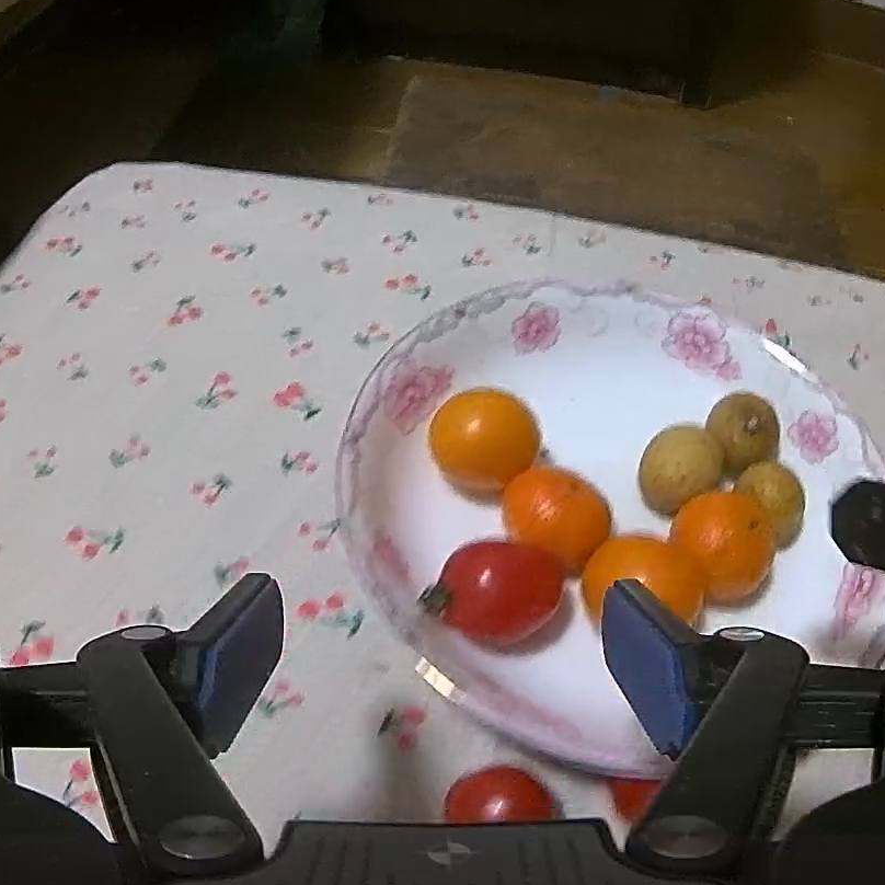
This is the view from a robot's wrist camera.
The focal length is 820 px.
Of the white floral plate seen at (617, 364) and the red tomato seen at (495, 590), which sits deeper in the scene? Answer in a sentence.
Of the two, the white floral plate seen at (617, 364) and the red tomato seen at (495, 590), the farther is the white floral plate.
